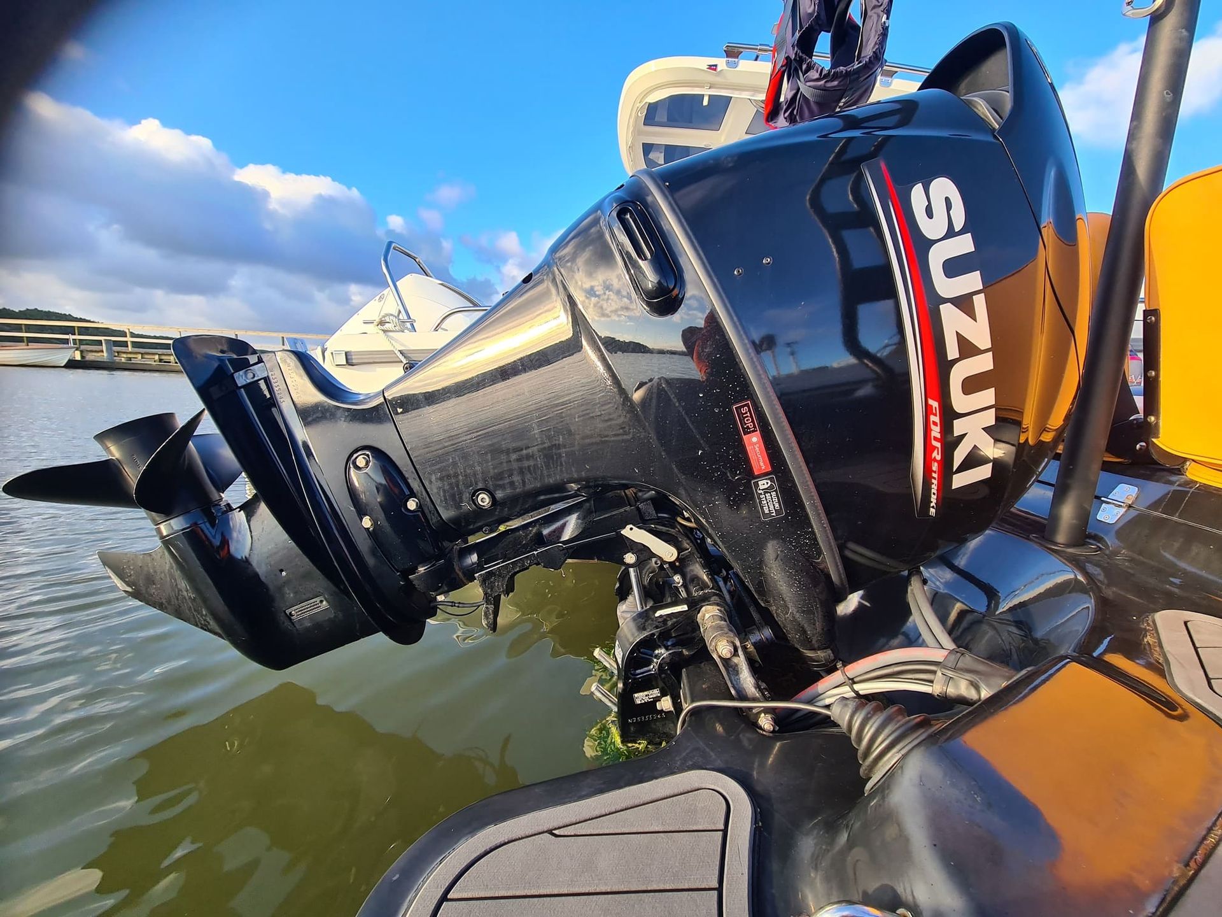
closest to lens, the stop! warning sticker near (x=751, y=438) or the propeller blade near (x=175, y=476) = stop! warning sticker
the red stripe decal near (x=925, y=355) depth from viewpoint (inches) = 27.8
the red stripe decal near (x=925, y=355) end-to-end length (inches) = 15.1
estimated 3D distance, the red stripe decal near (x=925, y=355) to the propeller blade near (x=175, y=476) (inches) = 35.9
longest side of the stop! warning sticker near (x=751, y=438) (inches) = 3.3
